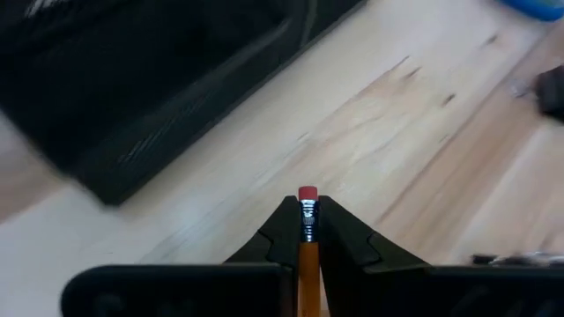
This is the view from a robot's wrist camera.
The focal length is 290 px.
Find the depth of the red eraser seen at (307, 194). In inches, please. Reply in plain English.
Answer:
The depth of the red eraser seen at (307, 194) is 4.1 inches.
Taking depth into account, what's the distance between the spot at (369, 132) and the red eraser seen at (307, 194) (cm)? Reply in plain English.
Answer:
The estimated distance from the red eraser seen at (307, 194) to the spot at (369, 132) is 6.6 centimeters.
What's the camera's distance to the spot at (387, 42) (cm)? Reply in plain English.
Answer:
In camera coordinates, the spot at (387, 42) has a depth of 18.2 centimeters.
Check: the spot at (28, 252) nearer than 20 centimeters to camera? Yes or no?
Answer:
yes
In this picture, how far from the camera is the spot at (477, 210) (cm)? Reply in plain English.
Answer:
The depth of the spot at (477, 210) is 14.2 centimeters.
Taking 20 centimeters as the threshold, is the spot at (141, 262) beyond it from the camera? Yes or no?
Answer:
no
